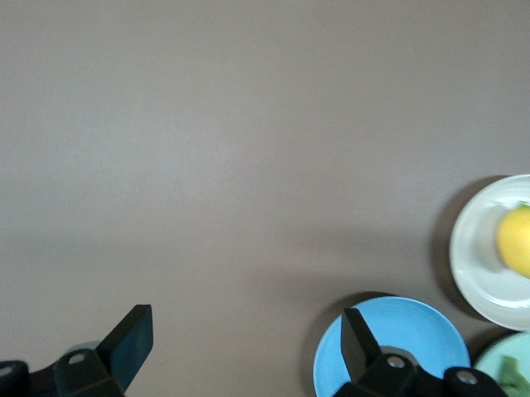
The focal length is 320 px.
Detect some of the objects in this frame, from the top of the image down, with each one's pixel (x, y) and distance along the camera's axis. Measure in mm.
white plate: [497, 292]; 421 mm
blue plate: [414, 327]; 421 mm

